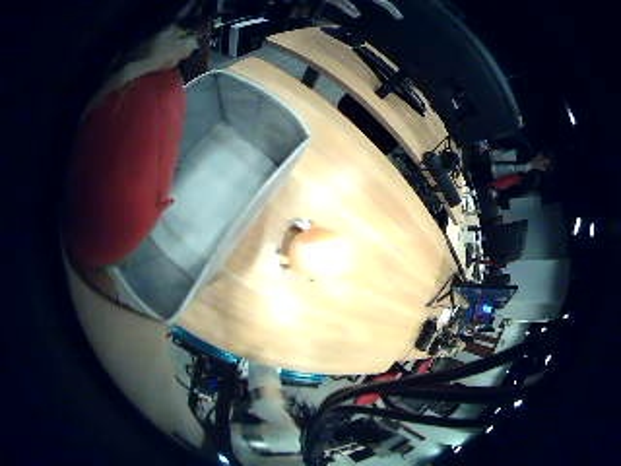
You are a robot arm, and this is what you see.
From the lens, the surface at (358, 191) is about 416 mm away.
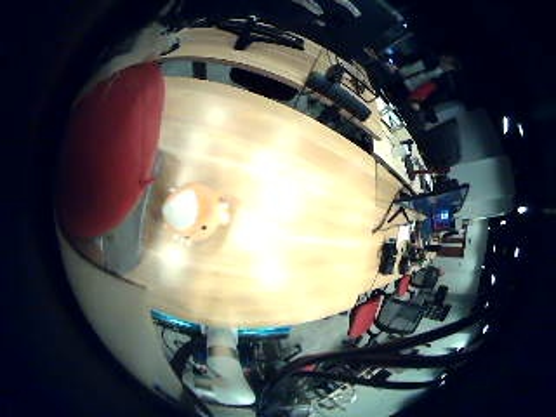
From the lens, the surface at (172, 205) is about 176 mm away.
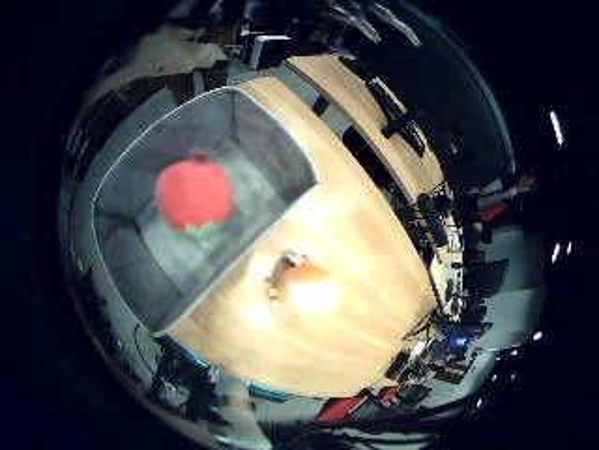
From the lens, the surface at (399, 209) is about 1328 mm away.
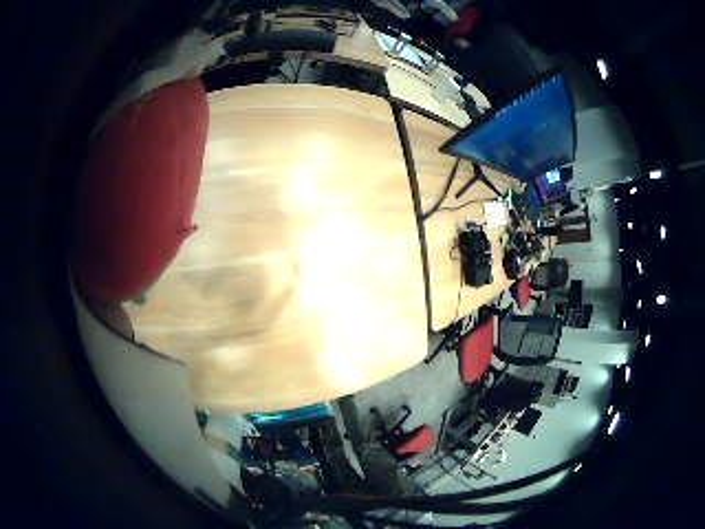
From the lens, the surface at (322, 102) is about 311 mm away.
